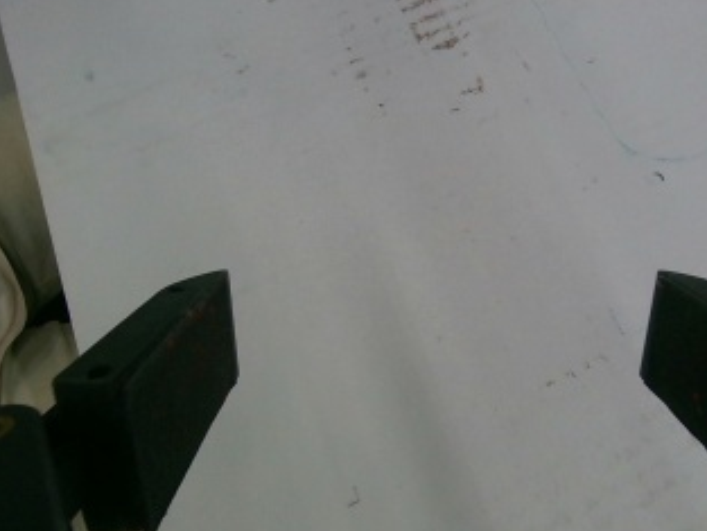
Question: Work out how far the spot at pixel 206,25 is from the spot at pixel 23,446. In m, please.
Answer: about 0.291 meters

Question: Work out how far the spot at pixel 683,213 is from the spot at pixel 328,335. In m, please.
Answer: about 0.199 meters

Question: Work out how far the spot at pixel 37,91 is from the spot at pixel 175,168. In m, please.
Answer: about 0.099 meters

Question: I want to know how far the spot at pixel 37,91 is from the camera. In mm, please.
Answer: about 294 millimeters

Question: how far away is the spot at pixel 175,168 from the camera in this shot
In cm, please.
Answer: about 27.2 centimeters

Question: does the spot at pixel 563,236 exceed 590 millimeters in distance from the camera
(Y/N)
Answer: N

